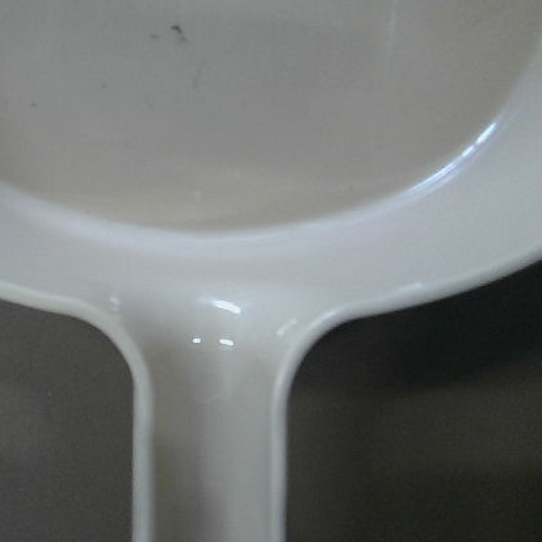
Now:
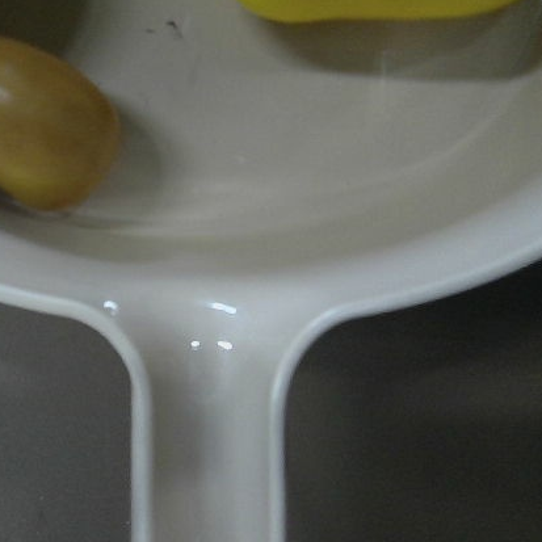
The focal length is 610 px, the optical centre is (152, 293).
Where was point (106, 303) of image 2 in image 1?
moved
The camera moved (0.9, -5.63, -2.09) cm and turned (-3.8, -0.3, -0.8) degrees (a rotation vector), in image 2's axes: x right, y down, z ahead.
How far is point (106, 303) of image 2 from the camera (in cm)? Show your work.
Match in image 1: it moved, so can't triangulate
Depth ≈ 14.1 cm
